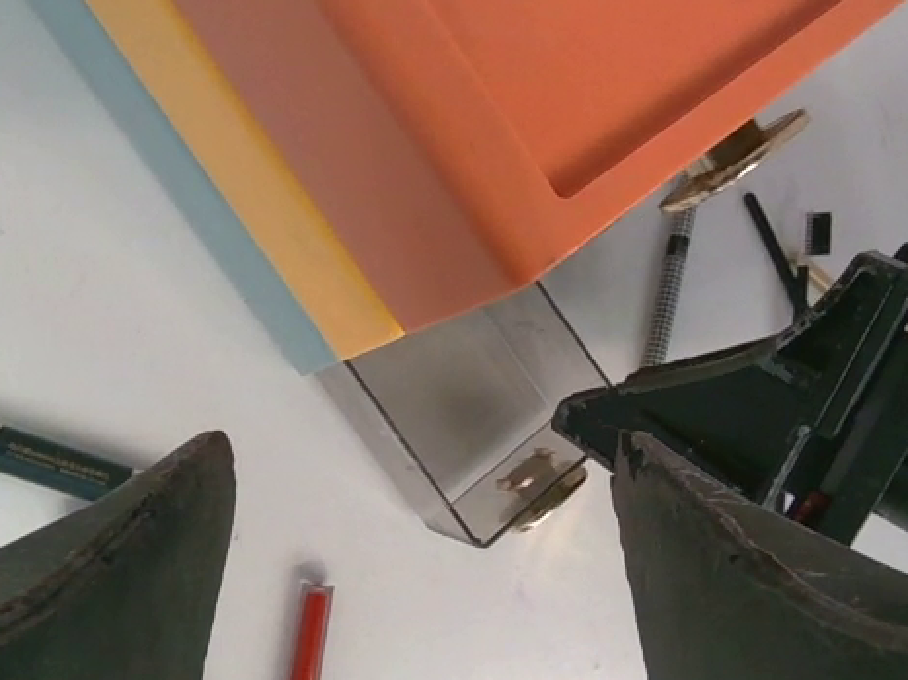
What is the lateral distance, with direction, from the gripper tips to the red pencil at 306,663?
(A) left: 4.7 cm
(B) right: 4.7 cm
A
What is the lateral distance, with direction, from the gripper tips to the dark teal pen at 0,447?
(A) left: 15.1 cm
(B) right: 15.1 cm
A
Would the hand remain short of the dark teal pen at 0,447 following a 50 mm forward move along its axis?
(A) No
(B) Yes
B
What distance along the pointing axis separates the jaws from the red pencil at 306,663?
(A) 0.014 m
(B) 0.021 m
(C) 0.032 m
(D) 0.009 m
C
